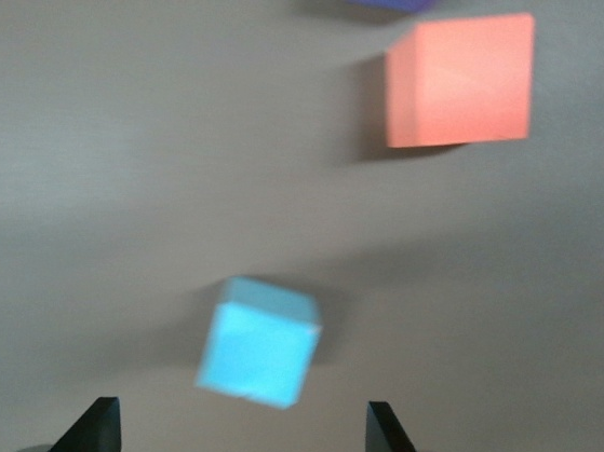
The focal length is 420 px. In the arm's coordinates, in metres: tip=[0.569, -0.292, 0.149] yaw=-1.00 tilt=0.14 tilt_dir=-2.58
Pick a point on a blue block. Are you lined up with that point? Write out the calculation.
Blue block: pixel (265, 324)
Going straight down, the gripper lands at: (253, 326)
Error right in the picture ≈ 0.008 m
Error up in the picture ≈ 0.001 m
Picture right, in the arm's axes = (cos(yaw), sin(yaw)) = (cos(-1.00), sin(-1.00)) = (0.540, -0.841)
Picture up, in the arm's axes = (-sin(yaw), cos(yaw)) = (0.841, 0.540)
Move = error right × picture right + error up × picture up = 0.008 × (0.540, -0.841) + 0.001 × (0.841, 0.540) = (0.005, -0.006) m
New position = tip + move = (0.569, -0.292) + (0.005, -0.006) = (0.574, -0.298) m
Distance to move = √(0.005² + (-0.006)²) = 0.008 m
Lined up (within 0.02 m)? 0.008 < 0.02, so yes
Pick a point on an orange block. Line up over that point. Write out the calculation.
Orange block: pixel (457, 74)
Going straight down, the gripper lands at: (253, 326)
Error right in the picture ≈ 0.115 m
Error up in the picture ≈ 0.145 m
Picture right, in the arm's axes = (cos(yaw), sin(yaw)) = (cos(-1.00), sin(-1.00)) = (0.540, -0.841)
Picture up, in the arm's axes = (-sin(yaw), cos(yaw)) = (0.841, 0.540)
Move = error right × picture right + error up × picture up = 0.115 × (0.540, -0.841) + 0.145 × (0.841, 0.540) = (0.184, -0.018) m
New position = tip + move = (0.569, -0.292) + (0.184, -0.018) = (0.753, -0.310) m
Distance to move = √(0.184² + (-0.018)²) = 0.185 m
Already lined up (within 0.02 m)? 0.185 ≥ 0.02, so no
